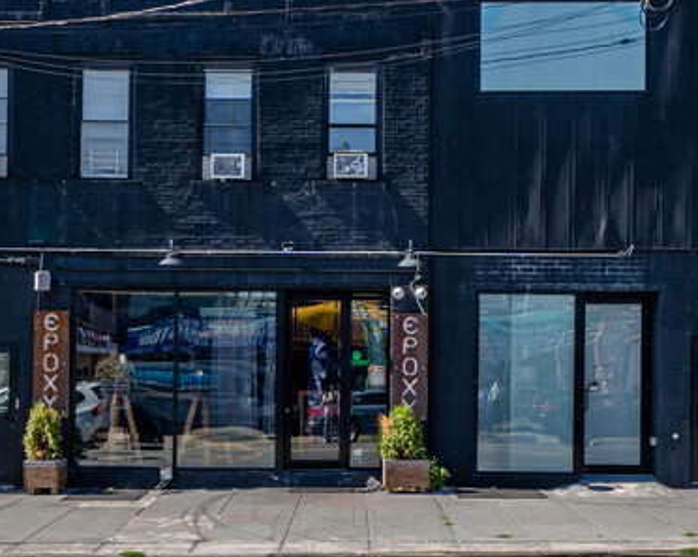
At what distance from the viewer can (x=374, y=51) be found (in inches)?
633

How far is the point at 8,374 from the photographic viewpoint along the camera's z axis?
16196 mm

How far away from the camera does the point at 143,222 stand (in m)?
16.1

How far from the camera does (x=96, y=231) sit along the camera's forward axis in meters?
16.1

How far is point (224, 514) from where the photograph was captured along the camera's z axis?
46.9 feet

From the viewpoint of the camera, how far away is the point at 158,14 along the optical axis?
15956 millimetres

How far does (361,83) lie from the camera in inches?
637

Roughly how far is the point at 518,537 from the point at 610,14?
24.9 ft

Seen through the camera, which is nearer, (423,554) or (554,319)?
(423,554)

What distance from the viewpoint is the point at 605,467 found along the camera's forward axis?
54.2ft

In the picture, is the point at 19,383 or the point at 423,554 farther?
the point at 19,383

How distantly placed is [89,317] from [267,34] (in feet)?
15.7

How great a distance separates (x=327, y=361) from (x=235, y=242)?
2.13 meters

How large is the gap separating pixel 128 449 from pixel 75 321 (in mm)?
1961

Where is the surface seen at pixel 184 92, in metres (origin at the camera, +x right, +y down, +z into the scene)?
(-2.35, -2.66, 16.08)

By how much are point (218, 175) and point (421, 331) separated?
3607mm

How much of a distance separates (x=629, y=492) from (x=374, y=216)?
5.13 m

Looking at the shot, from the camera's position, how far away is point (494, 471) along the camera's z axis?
16.2 metres

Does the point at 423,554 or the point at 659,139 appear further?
the point at 659,139

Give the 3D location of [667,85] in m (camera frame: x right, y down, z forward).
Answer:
(4.50, -2.74, 16.07)

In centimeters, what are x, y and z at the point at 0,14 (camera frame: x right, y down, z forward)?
(-499, -379, 1601)
